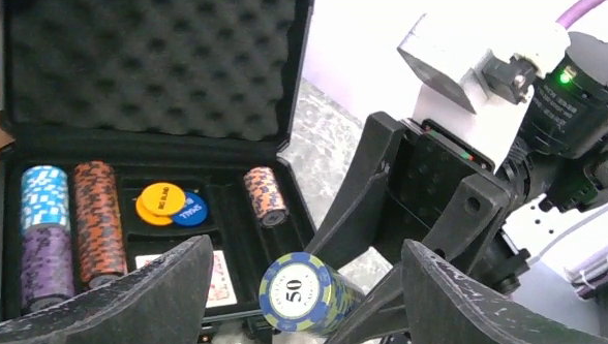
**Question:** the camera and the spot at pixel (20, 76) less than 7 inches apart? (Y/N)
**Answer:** N

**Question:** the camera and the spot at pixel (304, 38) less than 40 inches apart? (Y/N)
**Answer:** Y

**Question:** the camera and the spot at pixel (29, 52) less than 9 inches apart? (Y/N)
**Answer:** N

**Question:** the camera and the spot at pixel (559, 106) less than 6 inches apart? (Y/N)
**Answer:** N

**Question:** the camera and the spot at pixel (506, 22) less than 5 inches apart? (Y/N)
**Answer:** N

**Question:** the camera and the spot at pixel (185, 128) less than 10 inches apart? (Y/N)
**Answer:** N

